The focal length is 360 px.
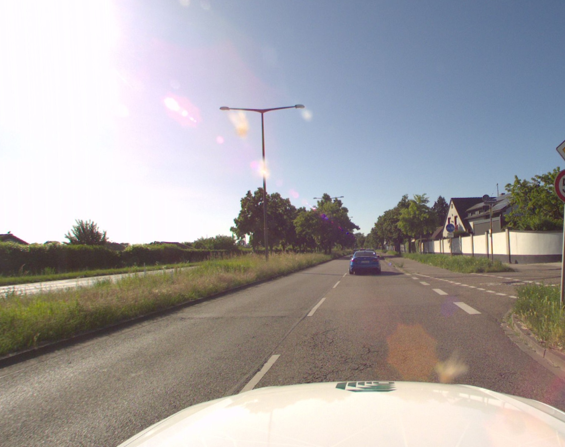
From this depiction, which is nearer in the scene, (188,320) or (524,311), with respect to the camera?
(524,311)

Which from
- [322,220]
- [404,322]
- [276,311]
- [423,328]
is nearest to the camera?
[423,328]

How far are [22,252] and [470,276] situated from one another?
34.9 metres

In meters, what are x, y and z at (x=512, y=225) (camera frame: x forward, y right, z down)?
(20.89, 15.03, 0.07)

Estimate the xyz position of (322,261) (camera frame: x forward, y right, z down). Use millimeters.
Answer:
(41847, 4928, 4398)

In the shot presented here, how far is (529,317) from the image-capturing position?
4977 mm

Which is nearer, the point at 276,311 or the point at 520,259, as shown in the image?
the point at 276,311

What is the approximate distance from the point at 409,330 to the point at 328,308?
302cm

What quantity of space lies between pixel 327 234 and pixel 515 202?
40.4 meters

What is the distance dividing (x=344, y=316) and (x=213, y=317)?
3030 millimetres

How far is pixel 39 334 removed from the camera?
6845 millimetres

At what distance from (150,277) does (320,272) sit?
13.2 m

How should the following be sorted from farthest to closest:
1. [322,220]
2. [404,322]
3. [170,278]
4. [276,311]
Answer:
[322,220] → [170,278] → [276,311] → [404,322]

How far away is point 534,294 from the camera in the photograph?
5.93m

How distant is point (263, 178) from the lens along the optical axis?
2799 cm

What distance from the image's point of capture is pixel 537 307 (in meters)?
4.92

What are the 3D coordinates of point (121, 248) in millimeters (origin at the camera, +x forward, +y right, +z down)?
(51974, -19937, 3402)

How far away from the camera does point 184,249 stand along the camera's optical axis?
59485 millimetres

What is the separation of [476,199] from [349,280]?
39.8m

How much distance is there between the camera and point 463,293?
972cm

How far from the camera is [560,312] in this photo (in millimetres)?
4380

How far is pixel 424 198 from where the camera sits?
36551 millimetres

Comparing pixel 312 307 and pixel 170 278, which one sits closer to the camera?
pixel 312 307
